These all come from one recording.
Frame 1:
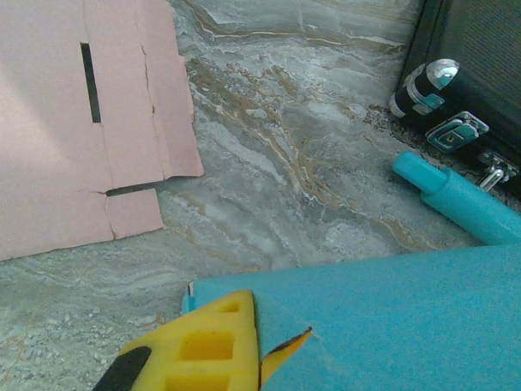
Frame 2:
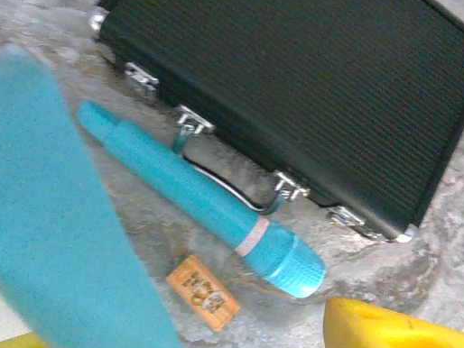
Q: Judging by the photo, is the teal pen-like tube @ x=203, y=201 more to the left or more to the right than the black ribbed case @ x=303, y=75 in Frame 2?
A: left
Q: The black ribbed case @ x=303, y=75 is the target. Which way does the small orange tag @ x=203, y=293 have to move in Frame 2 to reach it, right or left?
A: right
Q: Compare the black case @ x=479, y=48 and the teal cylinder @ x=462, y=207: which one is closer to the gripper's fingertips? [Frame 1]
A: the teal cylinder
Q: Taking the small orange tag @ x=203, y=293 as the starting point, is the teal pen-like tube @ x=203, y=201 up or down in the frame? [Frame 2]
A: up
